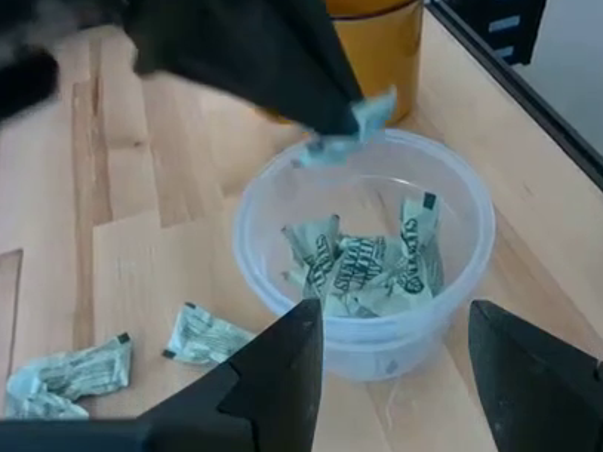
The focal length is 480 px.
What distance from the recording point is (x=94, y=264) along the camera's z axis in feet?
1.018

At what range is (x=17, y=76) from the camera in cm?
16.1

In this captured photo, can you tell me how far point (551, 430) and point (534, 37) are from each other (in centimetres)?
69.9

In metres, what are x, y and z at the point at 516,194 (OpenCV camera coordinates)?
(0.138, -0.020, 0.295)

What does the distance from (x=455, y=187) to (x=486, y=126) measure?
15.5 centimetres

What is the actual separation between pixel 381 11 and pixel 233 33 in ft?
0.503

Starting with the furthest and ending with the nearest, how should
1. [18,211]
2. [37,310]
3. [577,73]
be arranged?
[577,73], [18,211], [37,310]

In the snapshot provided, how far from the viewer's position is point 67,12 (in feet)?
0.473

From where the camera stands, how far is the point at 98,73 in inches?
17.69

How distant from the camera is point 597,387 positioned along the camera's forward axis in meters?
0.061

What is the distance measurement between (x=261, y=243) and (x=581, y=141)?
24.7cm

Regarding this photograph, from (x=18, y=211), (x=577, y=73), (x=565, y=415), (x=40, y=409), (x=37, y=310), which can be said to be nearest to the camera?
(x=565, y=415)

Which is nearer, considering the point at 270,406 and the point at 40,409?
the point at 270,406

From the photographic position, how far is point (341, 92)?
0.171 m

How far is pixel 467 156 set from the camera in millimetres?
322

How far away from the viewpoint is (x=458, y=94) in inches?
14.43

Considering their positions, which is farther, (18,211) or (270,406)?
(18,211)

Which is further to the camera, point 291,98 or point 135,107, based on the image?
point 135,107

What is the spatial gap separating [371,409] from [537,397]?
0.167m

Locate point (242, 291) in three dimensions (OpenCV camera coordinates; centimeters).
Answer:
(-3.3, 3.8, 28.1)

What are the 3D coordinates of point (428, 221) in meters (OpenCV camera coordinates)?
(0.055, -0.002, 0.202)

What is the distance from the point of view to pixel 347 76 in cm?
17.3

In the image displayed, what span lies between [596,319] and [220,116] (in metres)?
0.299
